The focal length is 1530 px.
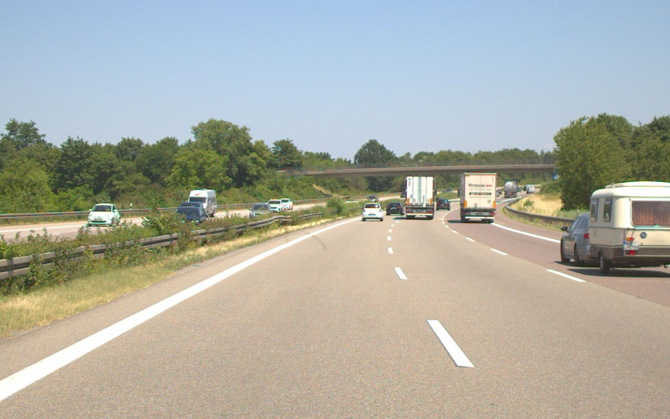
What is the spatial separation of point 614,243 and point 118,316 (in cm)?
1831

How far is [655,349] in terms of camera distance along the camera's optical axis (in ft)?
54.6

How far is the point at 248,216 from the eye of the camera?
66.4 meters

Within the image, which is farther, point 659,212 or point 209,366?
point 659,212

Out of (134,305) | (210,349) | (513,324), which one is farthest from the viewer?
(134,305)

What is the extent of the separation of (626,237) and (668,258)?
1385mm

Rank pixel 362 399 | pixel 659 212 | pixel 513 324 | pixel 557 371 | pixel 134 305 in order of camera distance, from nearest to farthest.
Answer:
pixel 362 399 < pixel 557 371 < pixel 513 324 < pixel 134 305 < pixel 659 212

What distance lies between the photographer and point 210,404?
11664mm

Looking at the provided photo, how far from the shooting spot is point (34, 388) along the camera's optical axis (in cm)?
1257

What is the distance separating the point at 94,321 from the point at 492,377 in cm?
752

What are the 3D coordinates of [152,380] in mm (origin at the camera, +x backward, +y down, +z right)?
(-13315, 1479, -1596)

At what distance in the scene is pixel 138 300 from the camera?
79.2 ft

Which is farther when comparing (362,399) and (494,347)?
(494,347)

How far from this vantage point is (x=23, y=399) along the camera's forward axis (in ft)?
39.0

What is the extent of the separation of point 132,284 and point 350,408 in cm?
1621

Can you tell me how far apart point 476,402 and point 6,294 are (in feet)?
41.6

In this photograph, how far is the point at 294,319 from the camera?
20.4 meters

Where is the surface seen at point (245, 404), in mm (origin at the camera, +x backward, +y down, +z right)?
(-11702, 1485, -688)

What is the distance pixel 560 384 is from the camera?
43.7 ft

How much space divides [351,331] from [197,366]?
4450 millimetres

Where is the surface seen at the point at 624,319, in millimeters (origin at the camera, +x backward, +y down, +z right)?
(-20916, 1502, 3972)

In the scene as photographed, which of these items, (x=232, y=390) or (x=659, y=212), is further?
(x=659, y=212)

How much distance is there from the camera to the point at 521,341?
17388 millimetres
